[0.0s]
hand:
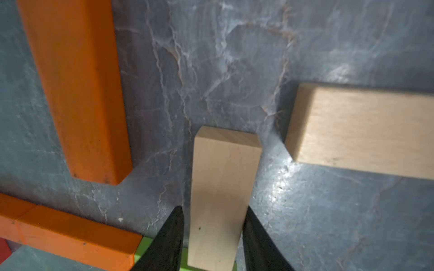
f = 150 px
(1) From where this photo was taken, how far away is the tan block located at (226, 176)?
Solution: 7.2 cm
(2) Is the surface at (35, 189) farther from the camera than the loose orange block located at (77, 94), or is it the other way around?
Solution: The surface at (35, 189)
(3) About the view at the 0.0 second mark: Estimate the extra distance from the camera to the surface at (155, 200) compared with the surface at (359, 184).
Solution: 2.7 cm
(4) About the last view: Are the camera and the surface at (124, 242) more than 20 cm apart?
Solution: No
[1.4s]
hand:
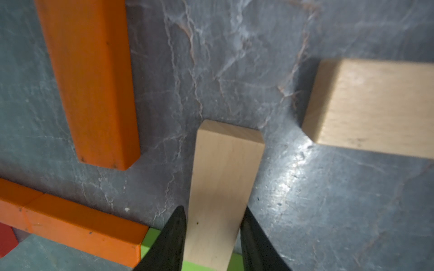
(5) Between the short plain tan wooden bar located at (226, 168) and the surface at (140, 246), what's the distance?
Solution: 8.4 cm
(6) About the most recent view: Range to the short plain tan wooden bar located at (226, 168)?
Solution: 7.1 cm
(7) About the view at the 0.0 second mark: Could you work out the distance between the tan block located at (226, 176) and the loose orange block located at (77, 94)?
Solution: 8.1 cm
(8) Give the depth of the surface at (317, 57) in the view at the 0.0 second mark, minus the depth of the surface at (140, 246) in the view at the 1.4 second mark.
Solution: -3.3 cm
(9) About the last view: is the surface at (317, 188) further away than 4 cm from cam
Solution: Yes
